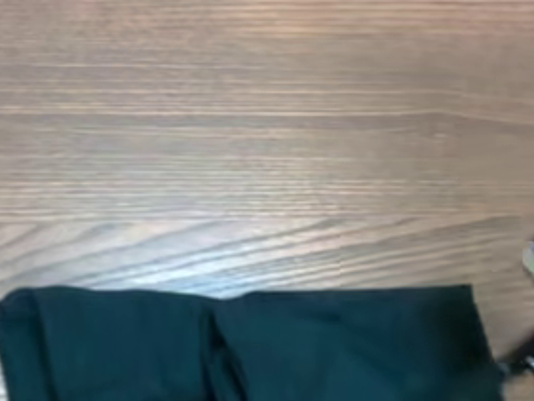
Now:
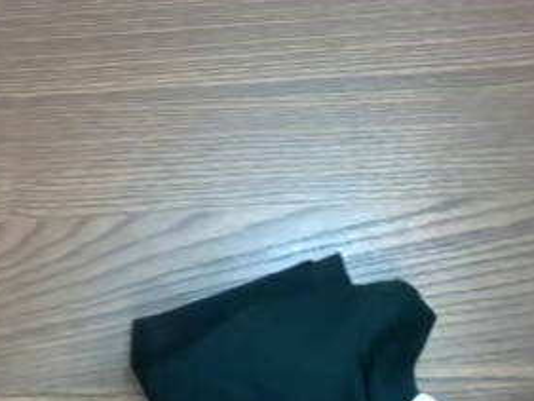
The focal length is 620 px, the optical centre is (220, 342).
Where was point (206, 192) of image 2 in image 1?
[111, 206]
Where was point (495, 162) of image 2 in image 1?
[361, 191]
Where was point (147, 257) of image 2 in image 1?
[55, 263]
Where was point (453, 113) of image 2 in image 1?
[324, 149]
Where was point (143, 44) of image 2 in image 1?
[50, 75]
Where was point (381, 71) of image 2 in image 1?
[262, 112]
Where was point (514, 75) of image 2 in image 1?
[370, 123]
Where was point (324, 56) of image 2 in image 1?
[213, 97]
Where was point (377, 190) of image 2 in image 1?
[265, 210]
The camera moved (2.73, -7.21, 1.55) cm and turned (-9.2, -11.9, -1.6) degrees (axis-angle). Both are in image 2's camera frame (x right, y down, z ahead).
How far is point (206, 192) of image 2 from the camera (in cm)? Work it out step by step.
Same point in image 1: (111, 206)
Lens distortion: small
Corrected for the turn = (111, 206) rotated by (9.2, 11.9, 1.6) degrees = (244, 98)
Disparity in y = 98 - 192 = -94 px
Pixels from centre = 98 - 342 = -244 px
Depth = (focal length * move down - pixels from centre * move ahead) / disparity = (620 * (-7.21) - (-244) * 1.55) / (-94) = (-4470.2 - (-378.2)) / (-94) = -4092 / (-94) = 43.5 cm
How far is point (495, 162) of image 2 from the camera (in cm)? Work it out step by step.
Same point in image 1: (361, 191)
Lens distortion: small
Corrected for the turn = (361, 191) rotated by (9.2, 11.9, 1.6) degrees = (525, 70)
Disparity in y = 70 - 162 = -92 px
Pixels from centre = 70 - 342 = -272 px
Depth = (focal length * move down - pixels from centre * move ahead) / disparity = (620 * (-7.21) - (-272) * 1.55) / (-92) = (-4470.2 - (-421.6)) / (-92) = -4048.6 / (-92) = 44.0 cm
